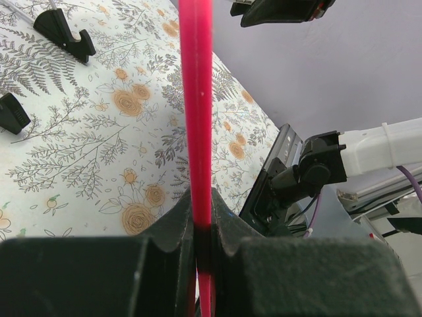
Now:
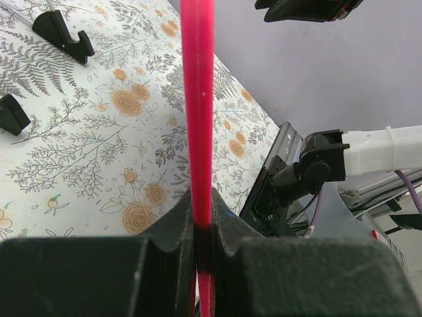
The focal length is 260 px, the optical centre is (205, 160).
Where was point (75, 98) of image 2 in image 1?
[75, 98]
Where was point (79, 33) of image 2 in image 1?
[80, 32]
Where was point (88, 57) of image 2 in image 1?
[89, 56]
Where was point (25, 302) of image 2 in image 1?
on the gripper
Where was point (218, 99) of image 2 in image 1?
[219, 100]
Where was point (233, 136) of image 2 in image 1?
[233, 137]
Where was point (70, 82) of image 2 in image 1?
[71, 82]
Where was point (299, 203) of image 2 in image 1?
[298, 205]
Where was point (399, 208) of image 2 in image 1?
[397, 211]
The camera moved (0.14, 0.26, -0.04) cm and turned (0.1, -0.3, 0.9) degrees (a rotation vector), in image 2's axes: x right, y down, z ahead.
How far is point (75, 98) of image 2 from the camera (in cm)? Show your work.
Match in image 1: (75, 98)
Lens distortion: small
Corrected for the turn = (75, 98) rotated by (-0.1, 0.3, -0.9) degrees = (76, 101)
Parallax in y = 101 - 98 = 3 px, too small to triangulate
Depth ≈ 31.4 cm
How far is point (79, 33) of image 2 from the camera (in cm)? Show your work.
Match in image 1: (80, 32)
Lens distortion: small
Corrected for the turn = (80, 32) rotated by (-0.1, 0.3, -0.9) degrees = (80, 35)
Parallax in y = 35 - 33 = 2 px, too small to triangulate
Depth ≈ 32.6 cm
